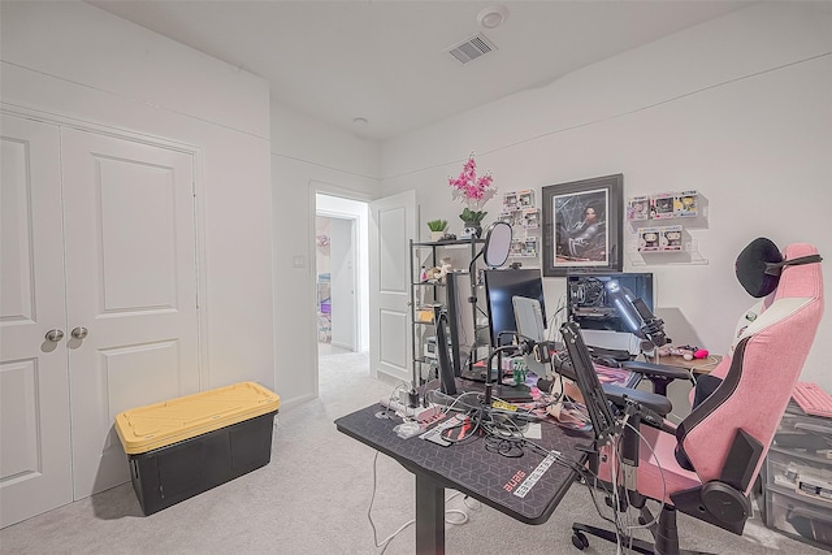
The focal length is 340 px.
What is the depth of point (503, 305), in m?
1.517
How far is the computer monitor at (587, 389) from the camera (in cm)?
98.7
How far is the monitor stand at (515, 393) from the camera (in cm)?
144.7
